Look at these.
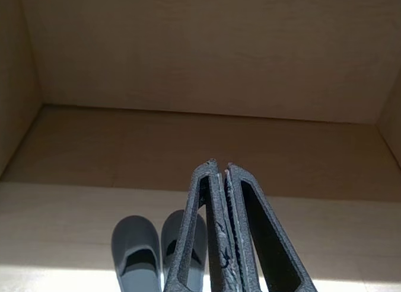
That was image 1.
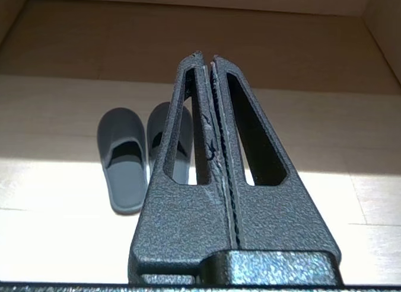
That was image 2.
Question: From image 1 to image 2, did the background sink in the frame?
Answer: no

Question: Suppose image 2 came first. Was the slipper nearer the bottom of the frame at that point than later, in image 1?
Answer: no

